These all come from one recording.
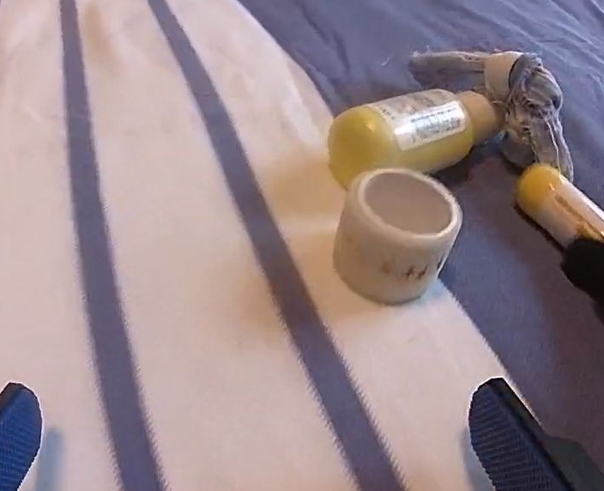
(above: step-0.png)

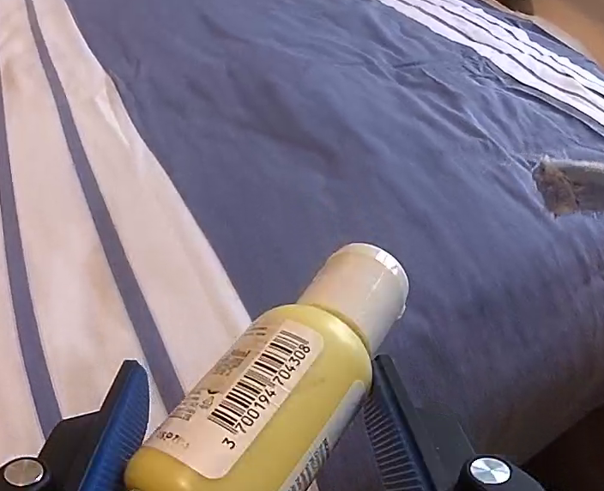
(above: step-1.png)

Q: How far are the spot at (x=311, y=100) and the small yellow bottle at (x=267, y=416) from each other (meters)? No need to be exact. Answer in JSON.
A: {"result_m": 0.35}
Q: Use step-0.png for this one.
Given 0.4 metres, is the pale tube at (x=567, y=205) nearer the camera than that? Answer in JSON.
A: {"result": true}
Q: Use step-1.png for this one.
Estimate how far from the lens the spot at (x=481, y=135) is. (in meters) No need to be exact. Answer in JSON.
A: {"result_m": 0.42}
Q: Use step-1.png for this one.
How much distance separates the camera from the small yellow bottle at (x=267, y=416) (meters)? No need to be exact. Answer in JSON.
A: {"result_m": 0.09}
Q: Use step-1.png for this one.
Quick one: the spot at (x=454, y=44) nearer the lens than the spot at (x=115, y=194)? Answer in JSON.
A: {"result": false}
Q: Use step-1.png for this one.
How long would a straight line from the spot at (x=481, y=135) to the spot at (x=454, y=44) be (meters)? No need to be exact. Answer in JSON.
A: {"result_m": 0.27}
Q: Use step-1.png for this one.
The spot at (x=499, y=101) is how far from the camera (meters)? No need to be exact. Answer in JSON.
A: {"result_m": 0.49}
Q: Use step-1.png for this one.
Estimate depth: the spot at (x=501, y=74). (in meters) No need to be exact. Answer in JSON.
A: {"result_m": 0.56}
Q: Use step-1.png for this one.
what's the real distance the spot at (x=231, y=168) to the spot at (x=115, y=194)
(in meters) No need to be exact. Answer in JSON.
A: {"result_m": 0.07}
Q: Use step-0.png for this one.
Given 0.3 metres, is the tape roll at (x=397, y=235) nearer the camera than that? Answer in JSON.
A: {"result": true}
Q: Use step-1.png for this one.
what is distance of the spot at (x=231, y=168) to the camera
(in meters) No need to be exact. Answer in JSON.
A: {"result_m": 0.33}
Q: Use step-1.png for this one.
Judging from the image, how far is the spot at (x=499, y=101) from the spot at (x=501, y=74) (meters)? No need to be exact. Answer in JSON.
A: {"result_m": 0.09}
